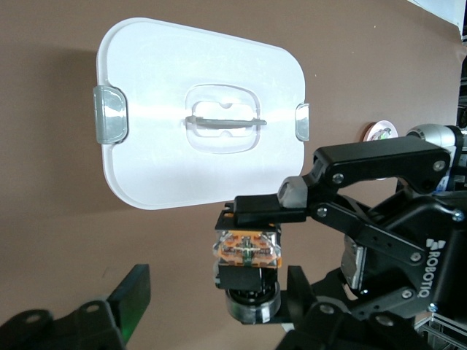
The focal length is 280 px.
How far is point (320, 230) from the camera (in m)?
0.770
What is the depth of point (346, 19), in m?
0.737
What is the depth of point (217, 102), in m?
0.396
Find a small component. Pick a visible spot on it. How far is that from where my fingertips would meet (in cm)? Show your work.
Where the fingertips would meet: pixel (218, 285), depth ≈ 16.4 cm
Small component: pixel (237, 248), depth ≈ 14.9 cm
Forward = object depth - fingertip depth = 14.9 - 16.4 = -1.5 cm
Right of the fingertips ≈ 1.1 cm
Down from the fingertips ≈ -2.5 cm
Total distance = √(forward² + right² + down²) = √((-1.5)² + 1.1² + (-2.5)²) = 3.1 cm
